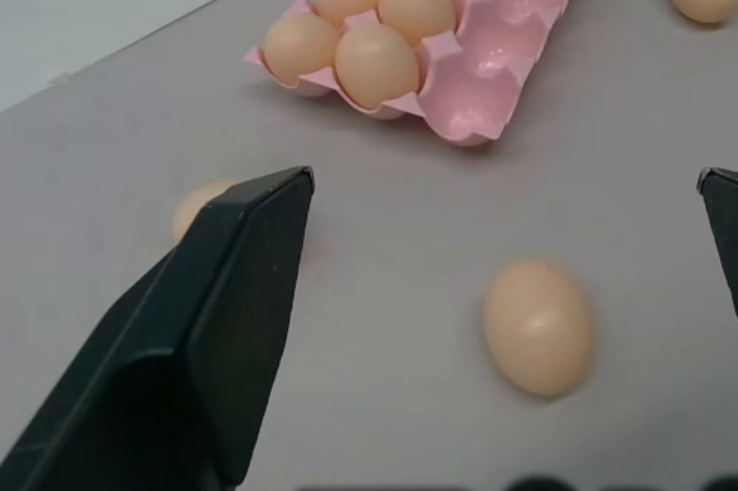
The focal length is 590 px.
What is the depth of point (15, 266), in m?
0.241
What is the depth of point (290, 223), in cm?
8.8
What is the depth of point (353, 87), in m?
0.273
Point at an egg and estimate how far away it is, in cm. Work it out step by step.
Position in the image: (538, 318)
Edges: (539, 261), (539, 394)
Size in the image = 394 − 261 = 133 px
True size ≈ 4.4 cm
Distance from the camera = focal length × true size / size in the image = 590 × 4.4 / 133 = 19.5 cm
